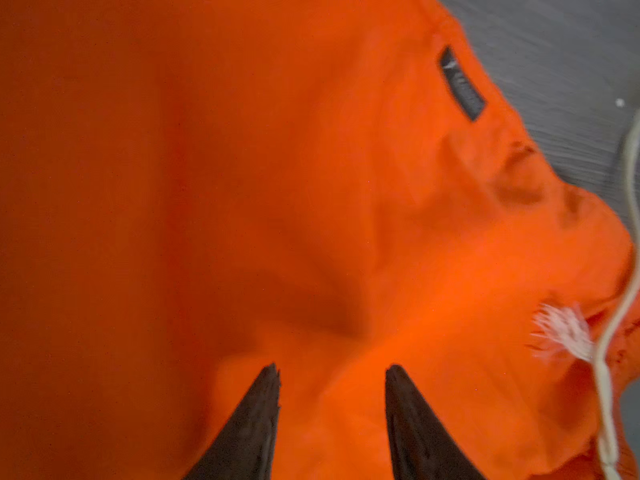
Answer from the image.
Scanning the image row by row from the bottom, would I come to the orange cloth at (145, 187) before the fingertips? No.
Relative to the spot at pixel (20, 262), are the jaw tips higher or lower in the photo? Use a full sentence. In the photo, the jaw tips appear lower than the spot at pixel (20, 262).
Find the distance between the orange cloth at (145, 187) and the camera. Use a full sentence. The orange cloth appears at a camera distance of 9.4 cm.
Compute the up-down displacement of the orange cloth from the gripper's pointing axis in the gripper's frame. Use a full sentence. The end-effector-frame vertical offset from the gripper line to the orange cloth comes out to 5.8 cm up.
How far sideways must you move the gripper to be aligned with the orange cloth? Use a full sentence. Relative to the jaws, the side-to-side position of the orange cloth is 6.3 cm left.
